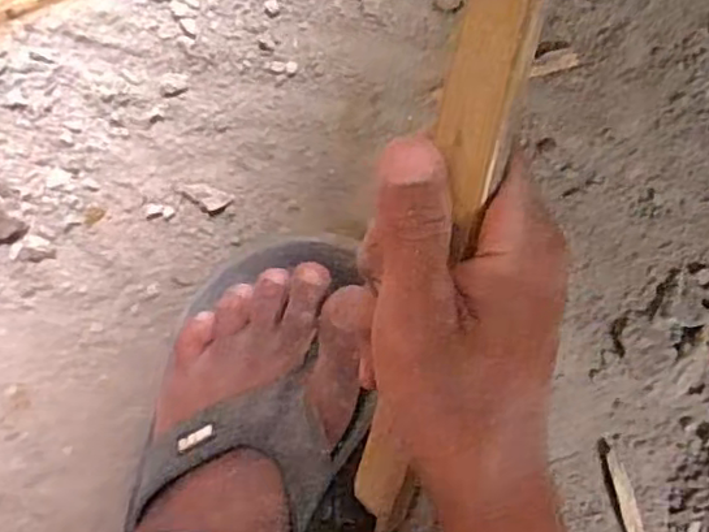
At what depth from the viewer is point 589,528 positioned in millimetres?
445

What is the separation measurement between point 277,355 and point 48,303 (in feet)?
0.480

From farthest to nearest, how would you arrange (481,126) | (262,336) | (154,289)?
(154,289), (262,336), (481,126)

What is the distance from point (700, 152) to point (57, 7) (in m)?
0.350

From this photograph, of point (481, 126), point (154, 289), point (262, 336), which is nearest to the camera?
point (481, 126)

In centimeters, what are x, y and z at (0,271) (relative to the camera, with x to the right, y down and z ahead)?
(-19.6, 0.2, 46.8)

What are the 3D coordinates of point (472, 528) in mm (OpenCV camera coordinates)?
(39, 85, 255)

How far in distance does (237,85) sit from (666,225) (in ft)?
0.797

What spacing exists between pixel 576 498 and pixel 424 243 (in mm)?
260

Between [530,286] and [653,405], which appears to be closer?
[530,286]

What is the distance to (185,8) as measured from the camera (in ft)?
1.369

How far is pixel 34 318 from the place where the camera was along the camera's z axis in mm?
470

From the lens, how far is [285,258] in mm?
414

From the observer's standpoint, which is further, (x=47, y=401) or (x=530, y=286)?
(x=47, y=401)

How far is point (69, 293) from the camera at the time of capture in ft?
1.527

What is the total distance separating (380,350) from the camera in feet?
0.848

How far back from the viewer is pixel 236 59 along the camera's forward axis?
423 mm

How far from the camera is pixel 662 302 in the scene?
416mm

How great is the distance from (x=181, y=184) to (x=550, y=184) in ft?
0.658

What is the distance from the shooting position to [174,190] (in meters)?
0.443

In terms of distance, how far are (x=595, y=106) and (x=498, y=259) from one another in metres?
0.187

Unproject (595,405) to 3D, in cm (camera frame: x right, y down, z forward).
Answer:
(13.5, 7.8, 43.0)

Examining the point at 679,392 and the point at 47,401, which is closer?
the point at 679,392
